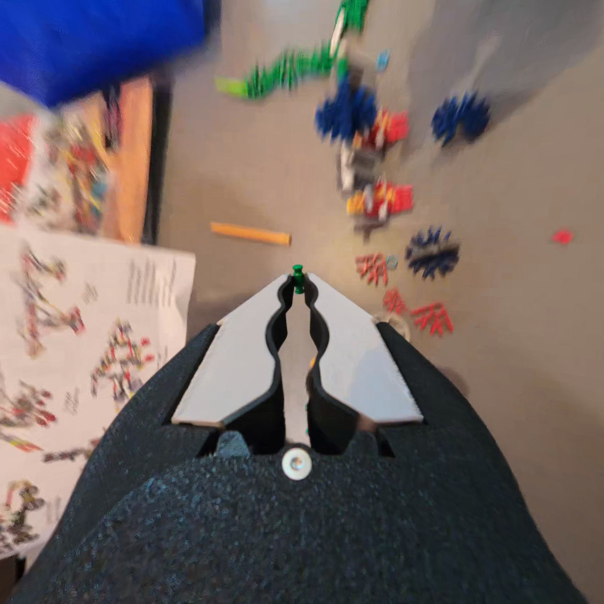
Q: What's the camera's distance to the surface at (25, 98), in cm? Use a full sentence.
A: The surface at (25, 98) appears at a camera distance of 37.5 centimetres.
Q: The surface at (28, 386) — depth, in cm? Use a full sentence.
A: The depth of the surface at (28, 386) is 13.5 centimetres.
Q: For my depth test, please say which of the surface at (233, 474) and the surface at (580, 13) is the farther object. Use a full sentence.
A: Given the surface at (233, 474) and the surface at (580, 13), the farther one from the lens is the surface at (580, 13).
Q: Are the camera and the surface at (219, 102) less than 20 centimetres apart? Write 1 for yes and 0 for no.
A: 0
Q: Camera-to-surface at (341, 237) range, in cm? Use a full sentence.
A: The surface at (341, 237) appears at a camera distance of 22.1 centimetres.
